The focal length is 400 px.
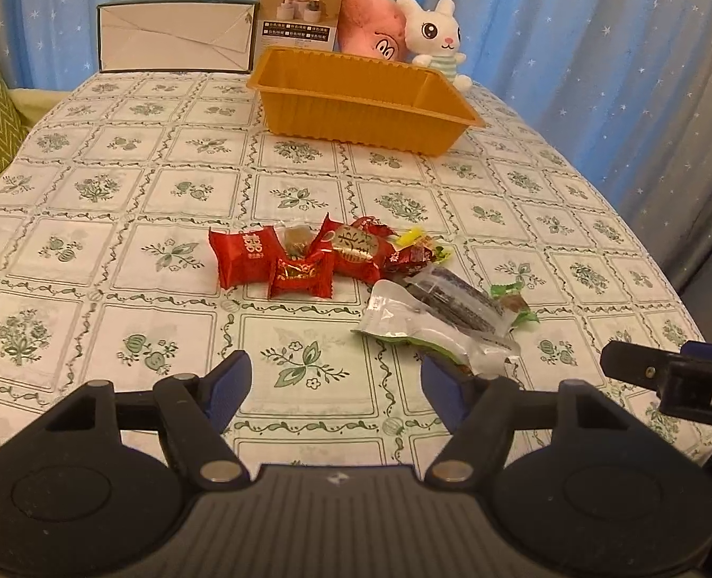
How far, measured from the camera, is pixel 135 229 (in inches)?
11.48

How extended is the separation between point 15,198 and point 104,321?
0.670ft

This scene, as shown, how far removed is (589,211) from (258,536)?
57.2cm

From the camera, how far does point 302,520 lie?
0.169 feet

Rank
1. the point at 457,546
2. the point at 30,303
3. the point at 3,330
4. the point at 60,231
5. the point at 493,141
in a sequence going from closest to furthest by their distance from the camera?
1. the point at 457,546
2. the point at 3,330
3. the point at 30,303
4. the point at 60,231
5. the point at 493,141

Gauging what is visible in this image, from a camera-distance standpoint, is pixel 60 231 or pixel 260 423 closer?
pixel 260 423

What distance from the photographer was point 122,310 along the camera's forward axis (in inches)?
9.41

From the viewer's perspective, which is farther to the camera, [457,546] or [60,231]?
[60,231]

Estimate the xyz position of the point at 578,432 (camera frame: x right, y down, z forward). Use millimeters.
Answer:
(45, 30, 68)

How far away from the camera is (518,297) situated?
1.018 feet

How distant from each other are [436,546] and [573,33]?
1.087 metres

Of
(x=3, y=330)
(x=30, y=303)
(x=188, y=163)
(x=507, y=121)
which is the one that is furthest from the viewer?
(x=507, y=121)

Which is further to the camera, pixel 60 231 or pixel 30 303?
pixel 60 231

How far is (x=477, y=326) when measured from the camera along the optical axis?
274 mm

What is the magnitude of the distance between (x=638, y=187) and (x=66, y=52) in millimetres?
1863

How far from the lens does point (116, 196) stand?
1.027 feet

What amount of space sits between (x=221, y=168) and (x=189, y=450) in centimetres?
35.8

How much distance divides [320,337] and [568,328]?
220 mm

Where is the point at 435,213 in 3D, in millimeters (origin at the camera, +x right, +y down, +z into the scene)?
(81, -77, 392)

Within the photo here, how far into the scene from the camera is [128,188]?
1.063 feet

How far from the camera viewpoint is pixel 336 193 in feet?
1.249

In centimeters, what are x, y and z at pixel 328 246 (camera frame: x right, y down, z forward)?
(-2.0, -3.1, 28.9)

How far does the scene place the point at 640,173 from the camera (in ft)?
3.190
